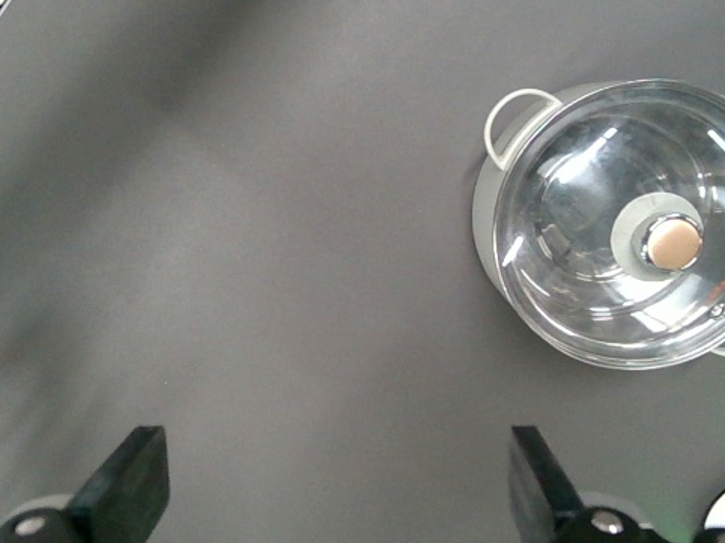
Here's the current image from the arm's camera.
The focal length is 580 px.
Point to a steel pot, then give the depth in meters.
(641, 221), 0.424 metres

